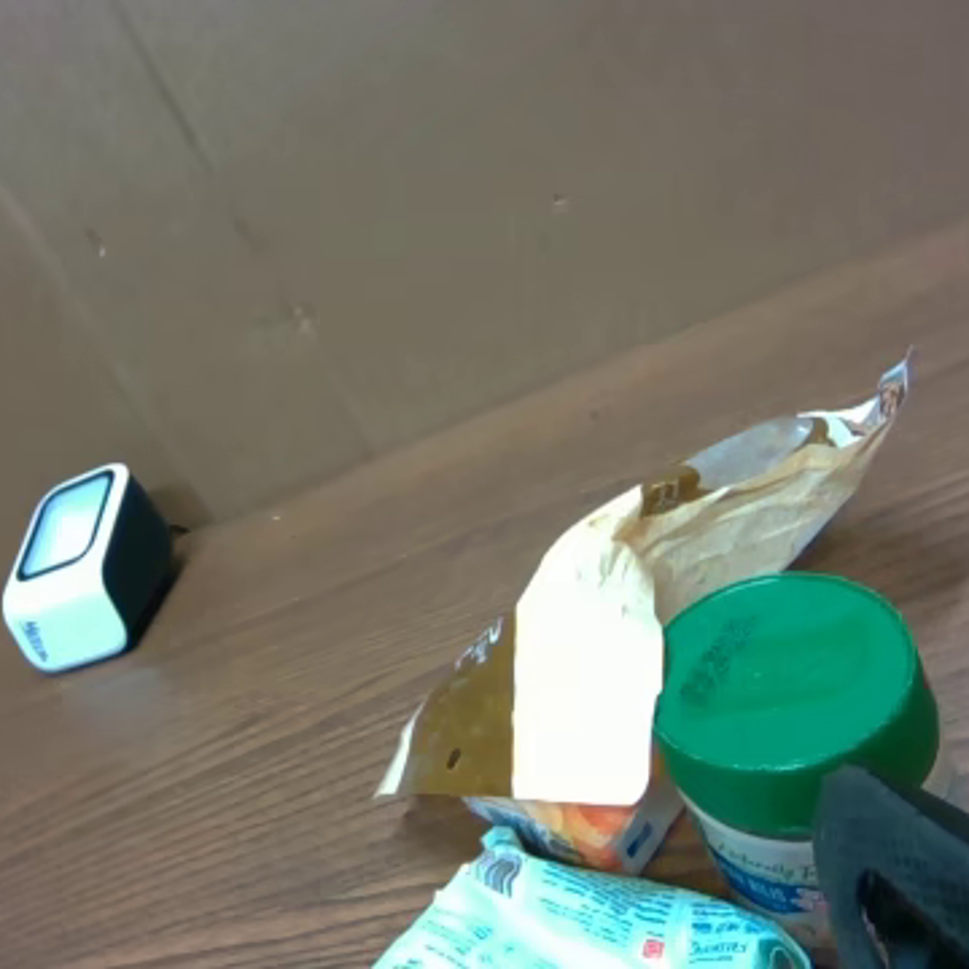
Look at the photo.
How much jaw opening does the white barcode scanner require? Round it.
about 10 cm
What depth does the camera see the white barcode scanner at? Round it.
about 56 cm
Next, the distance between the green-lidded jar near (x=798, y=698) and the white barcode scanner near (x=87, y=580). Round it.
about 47 cm
